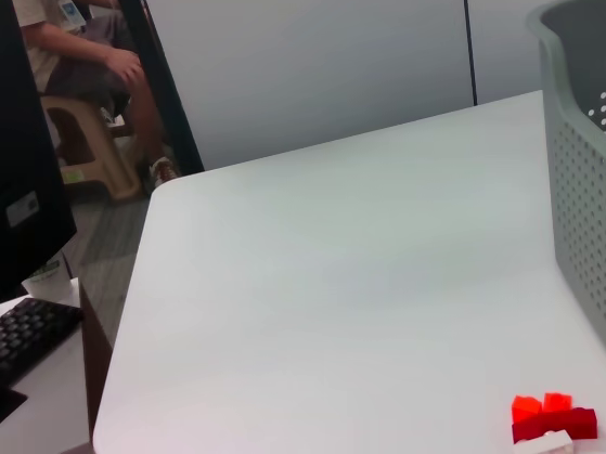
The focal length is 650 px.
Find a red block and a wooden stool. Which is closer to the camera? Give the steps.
Red block: pixel (557, 402), depth ≈ 39.0 cm
Wooden stool: pixel (106, 167), depth ≈ 240.4 cm
Depths: 39.0 < 240.4
Answer: red block
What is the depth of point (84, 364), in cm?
86.8
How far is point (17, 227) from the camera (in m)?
0.844
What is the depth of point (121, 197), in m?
2.460
